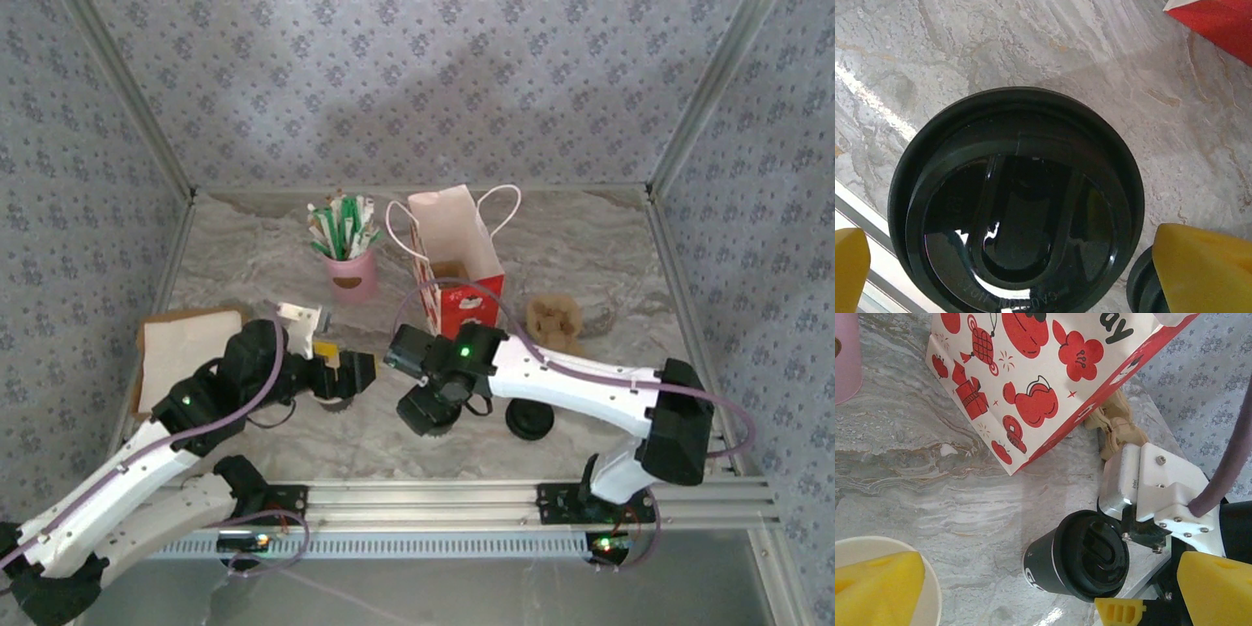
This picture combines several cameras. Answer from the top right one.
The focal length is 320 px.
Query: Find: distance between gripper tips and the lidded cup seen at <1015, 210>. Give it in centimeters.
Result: 0.9
